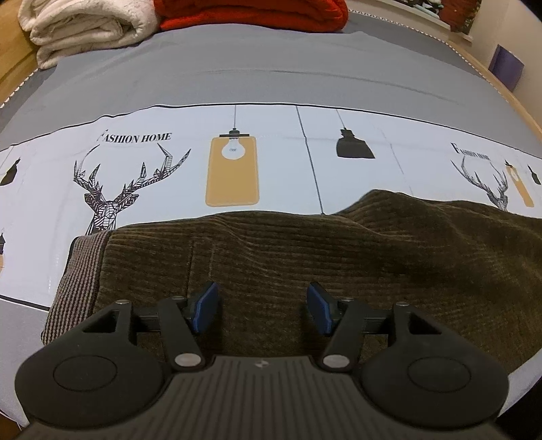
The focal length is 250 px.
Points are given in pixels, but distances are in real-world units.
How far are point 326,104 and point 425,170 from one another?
192mm

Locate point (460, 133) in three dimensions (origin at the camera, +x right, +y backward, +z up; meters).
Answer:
(0.412, -0.381, 0.195)

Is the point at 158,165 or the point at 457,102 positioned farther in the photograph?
the point at 457,102

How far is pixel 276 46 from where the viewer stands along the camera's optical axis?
19.34 inches

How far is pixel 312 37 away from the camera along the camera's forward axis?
0.55m

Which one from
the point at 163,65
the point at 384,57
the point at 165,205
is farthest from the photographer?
the point at 384,57

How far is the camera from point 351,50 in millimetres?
519

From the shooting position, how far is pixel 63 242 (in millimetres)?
230

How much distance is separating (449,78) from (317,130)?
26.51 inches

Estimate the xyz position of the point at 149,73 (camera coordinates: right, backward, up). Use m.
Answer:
(-0.238, -0.420, 0.322)

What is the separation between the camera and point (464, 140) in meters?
0.37

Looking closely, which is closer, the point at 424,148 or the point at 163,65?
the point at 424,148

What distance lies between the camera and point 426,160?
0.33 metres

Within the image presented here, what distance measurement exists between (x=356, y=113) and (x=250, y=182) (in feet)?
0.77

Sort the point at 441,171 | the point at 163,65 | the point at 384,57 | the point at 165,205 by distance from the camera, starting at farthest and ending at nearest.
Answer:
1. the point at 384,57
2. the point at 163,65
3. the point at 441,171
4. the point at 165,205

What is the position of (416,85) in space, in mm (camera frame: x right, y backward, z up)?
(371, -460, 343)

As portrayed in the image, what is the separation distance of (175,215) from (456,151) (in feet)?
1.56

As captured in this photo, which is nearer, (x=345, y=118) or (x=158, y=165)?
(x=158, y=165)

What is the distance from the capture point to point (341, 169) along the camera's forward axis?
0.30m

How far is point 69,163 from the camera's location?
0.953ft

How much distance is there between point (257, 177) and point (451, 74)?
2.861 ft

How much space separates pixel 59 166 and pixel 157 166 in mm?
185

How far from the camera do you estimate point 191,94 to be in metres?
0.38
